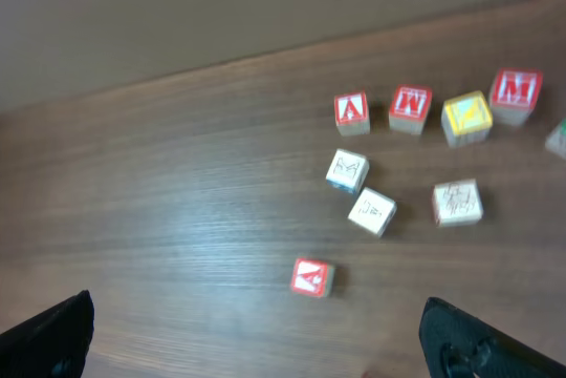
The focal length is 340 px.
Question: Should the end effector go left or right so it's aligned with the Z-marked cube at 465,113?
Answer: right

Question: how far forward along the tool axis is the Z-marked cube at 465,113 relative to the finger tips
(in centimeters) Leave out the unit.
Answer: 22.2

